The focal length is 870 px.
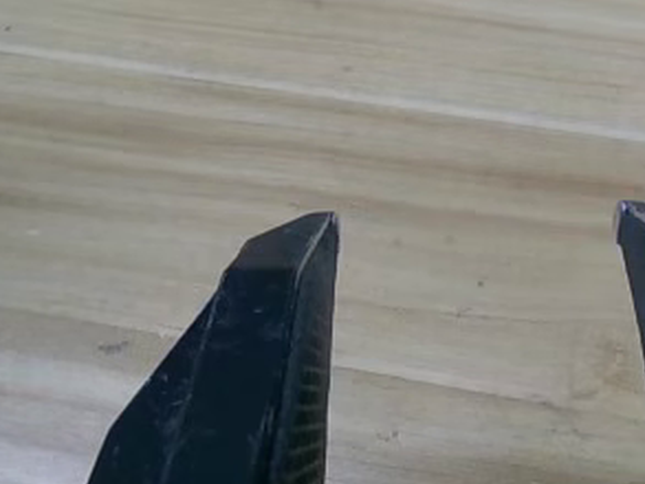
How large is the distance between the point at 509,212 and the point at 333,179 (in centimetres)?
6.0

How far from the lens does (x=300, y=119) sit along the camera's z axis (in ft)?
1.004

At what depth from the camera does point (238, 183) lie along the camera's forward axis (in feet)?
0.964

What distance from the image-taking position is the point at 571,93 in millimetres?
302

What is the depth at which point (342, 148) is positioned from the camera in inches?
11.77

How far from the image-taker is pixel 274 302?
0.075 meters

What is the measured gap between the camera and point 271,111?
1.012 feet

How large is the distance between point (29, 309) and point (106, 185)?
0.166 ft

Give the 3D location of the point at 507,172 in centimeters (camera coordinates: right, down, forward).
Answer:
(6.3, -2.4, 28.9)

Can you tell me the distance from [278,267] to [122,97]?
25.2cm

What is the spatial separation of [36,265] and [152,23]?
11.0 centimetres

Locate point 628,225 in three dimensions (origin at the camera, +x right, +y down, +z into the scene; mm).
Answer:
(36, -2, 99)

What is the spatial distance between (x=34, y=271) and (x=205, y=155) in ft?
0.219

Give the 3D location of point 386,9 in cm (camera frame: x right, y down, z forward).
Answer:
(2.5, -9.0, 32.8)

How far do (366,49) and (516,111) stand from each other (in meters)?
0.061

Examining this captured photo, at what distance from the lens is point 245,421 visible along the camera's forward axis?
0.212 feet

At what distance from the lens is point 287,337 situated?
0.071 m

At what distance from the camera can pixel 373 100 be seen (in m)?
0.308
